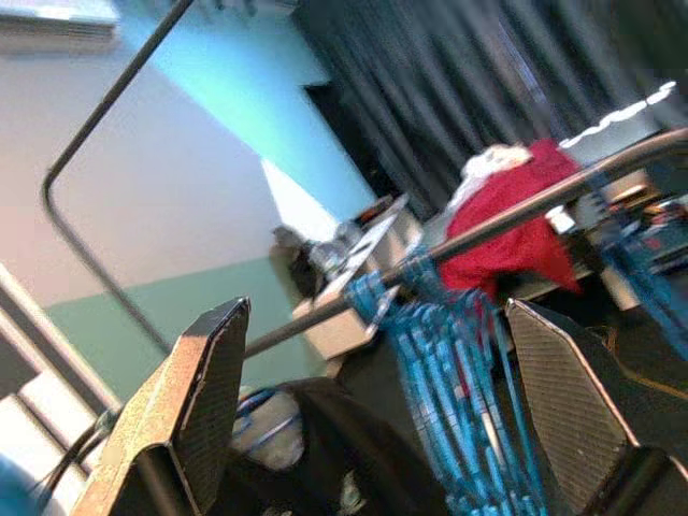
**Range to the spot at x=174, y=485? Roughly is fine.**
7 centimetres

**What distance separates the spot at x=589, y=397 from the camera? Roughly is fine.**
8 centimetres

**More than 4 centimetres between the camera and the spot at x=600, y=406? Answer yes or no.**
yes

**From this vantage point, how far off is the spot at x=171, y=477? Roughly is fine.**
7 centimetres

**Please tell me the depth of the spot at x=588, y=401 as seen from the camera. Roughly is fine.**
8 centimetres

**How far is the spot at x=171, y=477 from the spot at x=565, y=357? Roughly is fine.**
7 centimetres

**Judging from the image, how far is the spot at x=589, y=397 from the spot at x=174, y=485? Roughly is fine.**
7 centimetres

